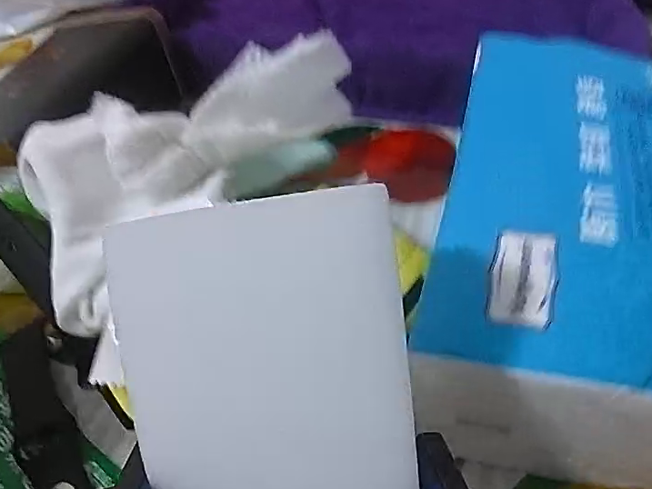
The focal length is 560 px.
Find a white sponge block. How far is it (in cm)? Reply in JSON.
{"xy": [263, 384], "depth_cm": 9.5}
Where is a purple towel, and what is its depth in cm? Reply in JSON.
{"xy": [408, 12], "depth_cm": 32.9}
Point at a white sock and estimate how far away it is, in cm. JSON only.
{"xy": [90, 194], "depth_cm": 17.7}
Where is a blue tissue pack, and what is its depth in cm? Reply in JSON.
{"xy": [581, 230], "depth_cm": 12.8}
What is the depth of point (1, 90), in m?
0.24
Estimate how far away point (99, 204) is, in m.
0.18
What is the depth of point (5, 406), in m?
0.19
